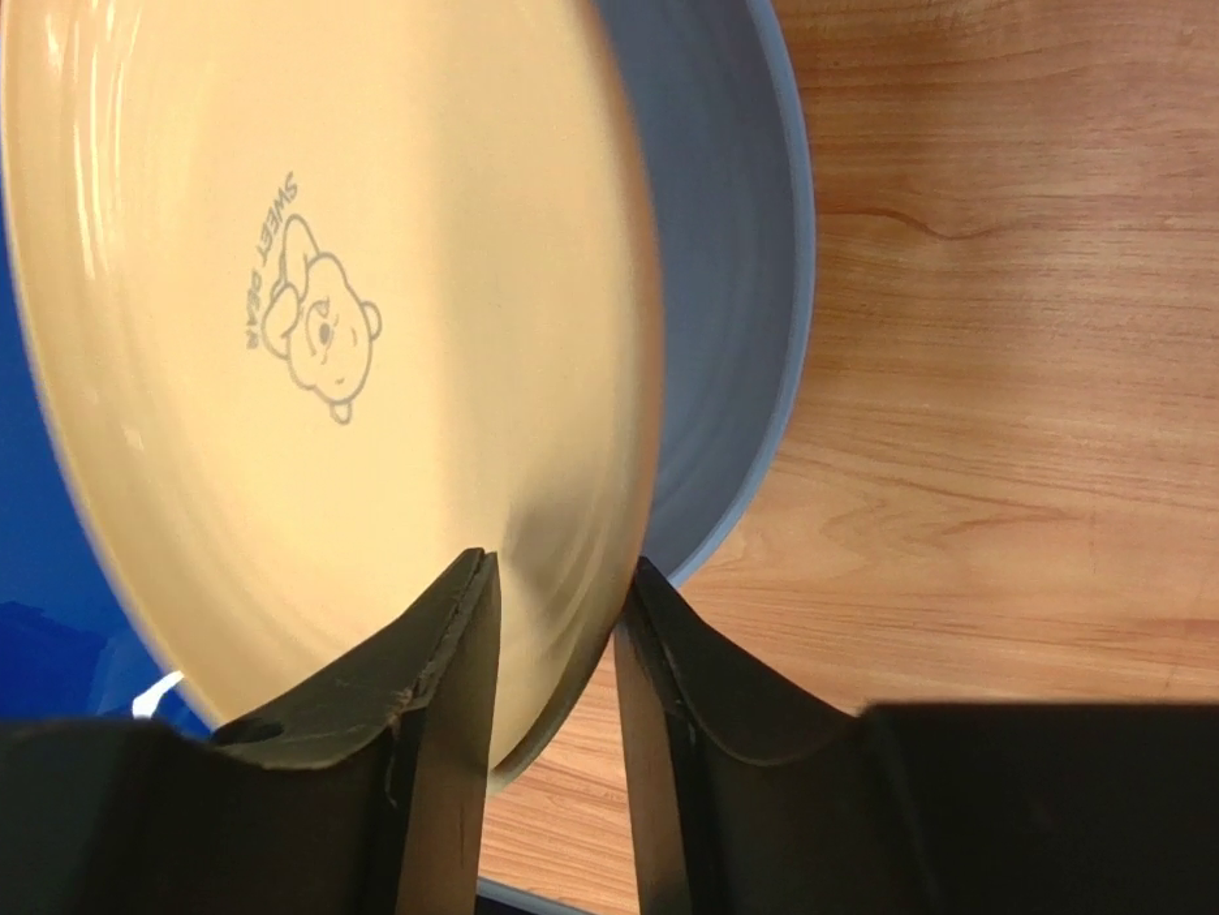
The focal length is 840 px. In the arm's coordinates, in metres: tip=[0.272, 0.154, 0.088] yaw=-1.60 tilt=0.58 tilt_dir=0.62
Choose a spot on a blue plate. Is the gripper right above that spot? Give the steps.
Blue plate: at (718, 295)
Going straight down, the gripper lands at: (663, 420)
Gap right in the image ≈ 0.014 m
Gap up in the image ≈ 0.035 m
Image right, in the arm's axes = (cos(yaw), sin(yaw)) = (cos(-1.60), sin(-1.60)) = (-0.029, -1.000)
Image up, in the arm's axes = (-sin(yaw), cos(yaw)) = (1.000, -0.029)
Move = gap right * image right + gap up * image up = 0.014 * (-0.029, -1.000) + 0.035 * (1.000, -0.029) = (0.035, -0.015) m
Target = tip + move = (0.272, 0.154) + (0.035, -0.015) = (0.307, 0.139) m
Length of the move = sqrt(0.035^2 + (-0.015)^2) = 0.038 m
Lined up (within 0.02 m)? 0.038 >= 0.02, so no
